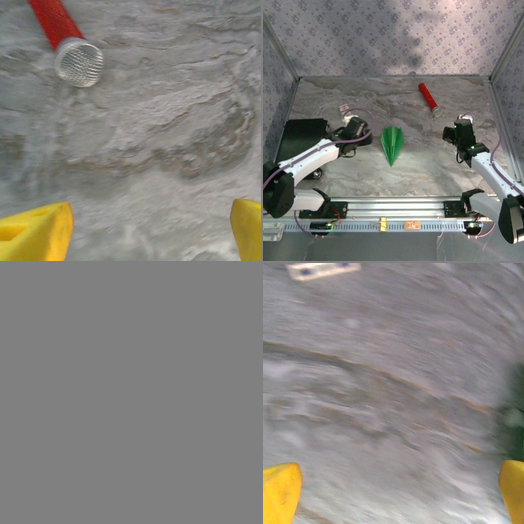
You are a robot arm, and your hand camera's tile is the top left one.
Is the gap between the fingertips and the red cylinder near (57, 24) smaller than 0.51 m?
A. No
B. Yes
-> B.
